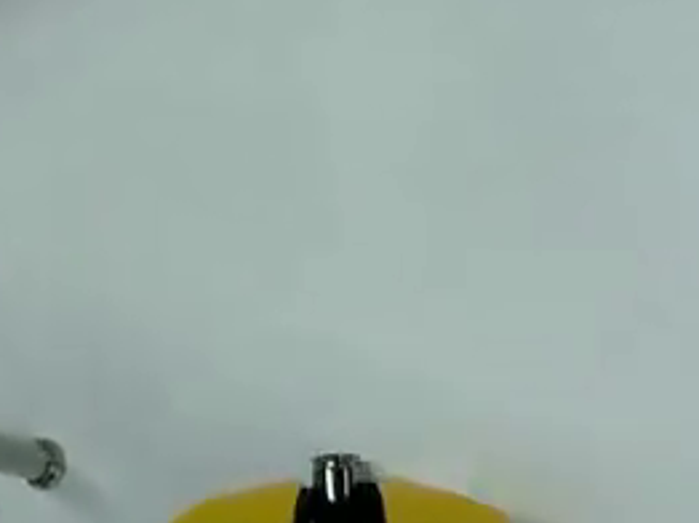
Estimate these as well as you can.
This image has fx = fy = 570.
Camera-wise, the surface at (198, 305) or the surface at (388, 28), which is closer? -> The surface at (198, 305)
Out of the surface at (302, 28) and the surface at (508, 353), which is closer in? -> The surface at (508, 353)
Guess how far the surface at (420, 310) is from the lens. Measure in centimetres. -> 14.1 centimetres
